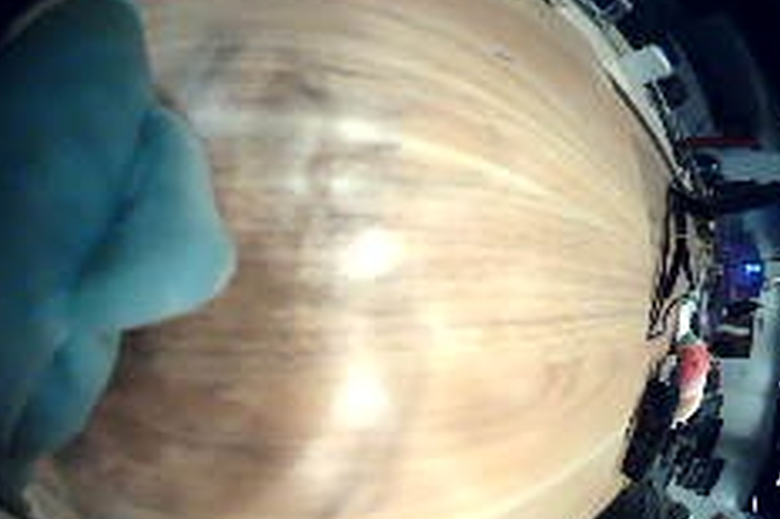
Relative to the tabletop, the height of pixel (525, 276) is 0 mm.
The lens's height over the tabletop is 71 mm.
